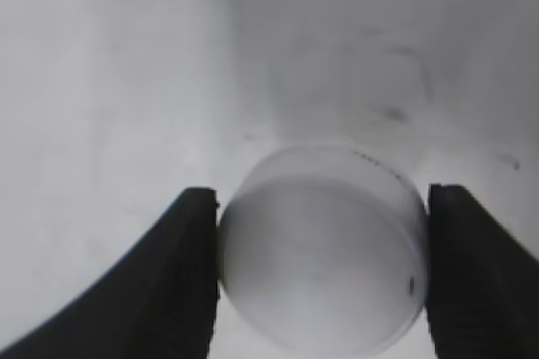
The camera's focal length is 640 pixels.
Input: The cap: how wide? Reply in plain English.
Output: To grasp the cap, the gripper must open about 36 millimeters.
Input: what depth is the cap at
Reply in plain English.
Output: From the lens, the cap is about 108 millimeters away.
